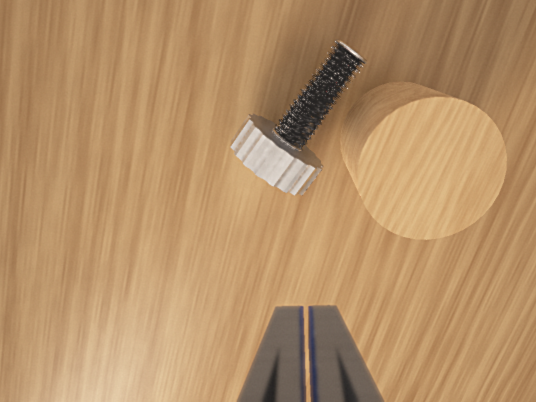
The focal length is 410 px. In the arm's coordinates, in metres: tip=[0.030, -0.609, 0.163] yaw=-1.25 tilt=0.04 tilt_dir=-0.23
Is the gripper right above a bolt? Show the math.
Bolt: pixel (289, 137)
Going straight down, the gripper lands at: (295, 173)
Gap right in the picture ≈ -0.001 m
Gap up in the picture ≈ 0.012 m
Picture right, in the arm's axes = (cos(yaw), sin(yaw)) = (cos(-1.25), sin(-1.25)) = (0.315, -0.949)
Picture up, in the arm's axes = (-sin(yaw), cos(yaw)) = (0.949, 0.315)
Move = gap right × picture right + gap up × picture up = -0.001 × (0.315, -0.949) + 0.012 × (0.949, 0.315) = (0.011, 0.005) m
Goal = tip + move = (0.030, -0.609) + (0.011, 0.005) = (0.041, -0.604) m
Distance to move = √(0.011² + 0.005²) = 0.012 m
Lined up (within 0.02 m)? 0.012 < 0.02, so yes
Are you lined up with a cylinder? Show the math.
Cylinder: pixel (422, 159)
Going straight down, the gripper lands at: (295, 173)
Gap right in the picture ≈ 0.045 m
Gap up in the picture ≈ 0.008 m
Picture right, in the arm's axes = (cos(yaw), sin(yaw)) = (cos(-1.25), sin(-1.25)) = (0.315, -0.949)
Picture up, in the arm's axes = (-sin(yaw), cos(yaw)) = (0.949, 0.315)
Move = gap right × picture right + gap up × picture up = 0.045 × (0.315, -0.949) + 0.008 × (0.949, 0.315) = (0.022, -0.040) m
Goal = tip + move = (0.030, -0.609) + (0.022, -0.040) = (0.052, -0.649) m
Distance to move = √(0.022² + (-0.040)²) = 0.046 m
Lined up (within 0.02 m)? 0.046 ≥ 0.02, so no
